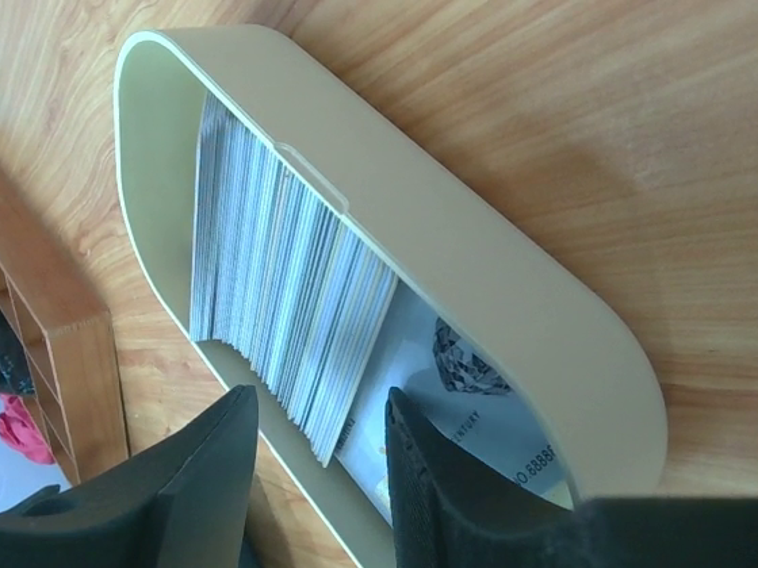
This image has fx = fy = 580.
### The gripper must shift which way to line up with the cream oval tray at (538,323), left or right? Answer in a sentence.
I'm going with right.

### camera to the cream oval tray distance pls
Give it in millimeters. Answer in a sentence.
The camera is 113 mm from the cream oval tray.

